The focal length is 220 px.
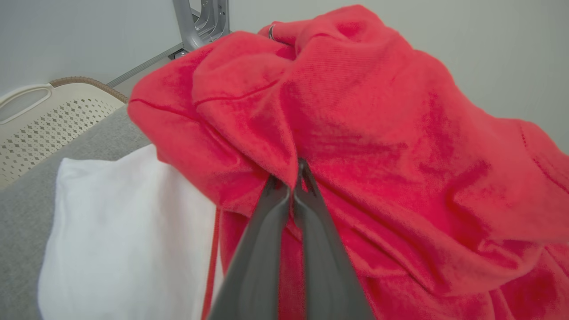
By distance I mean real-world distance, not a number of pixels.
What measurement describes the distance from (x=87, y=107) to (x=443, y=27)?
655mm

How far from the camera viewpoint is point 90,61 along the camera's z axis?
39.1cm

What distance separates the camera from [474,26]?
300 millimetres

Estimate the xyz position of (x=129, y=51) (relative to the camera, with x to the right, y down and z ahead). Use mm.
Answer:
(-324, -214, 440)

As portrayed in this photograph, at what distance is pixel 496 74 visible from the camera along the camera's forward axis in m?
0.336

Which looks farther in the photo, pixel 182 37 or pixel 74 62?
pixel 182 37

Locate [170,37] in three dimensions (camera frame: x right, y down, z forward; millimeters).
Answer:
(-267, -275, 499)

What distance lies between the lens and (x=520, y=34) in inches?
11.17

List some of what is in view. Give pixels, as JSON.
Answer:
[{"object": "white sleeve", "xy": [129, 235]}, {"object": "metal frame post", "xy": [200, 22]}, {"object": "garment", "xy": [378, 133]}, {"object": "cream perforated basket", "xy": [39, 120]}]

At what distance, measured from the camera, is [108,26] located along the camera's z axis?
14.96 inches

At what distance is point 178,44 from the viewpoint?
0.530m

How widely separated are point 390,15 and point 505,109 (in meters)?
0.270

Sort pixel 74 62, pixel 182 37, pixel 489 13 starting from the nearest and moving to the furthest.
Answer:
pixel 489 13, pixel 74 62, pixel 182 37

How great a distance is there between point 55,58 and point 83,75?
0.054 m

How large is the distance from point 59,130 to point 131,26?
0.245m

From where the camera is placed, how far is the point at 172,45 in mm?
517

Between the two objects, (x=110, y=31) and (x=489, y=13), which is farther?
(x=110, y=31)

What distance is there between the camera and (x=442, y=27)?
12.55 inches
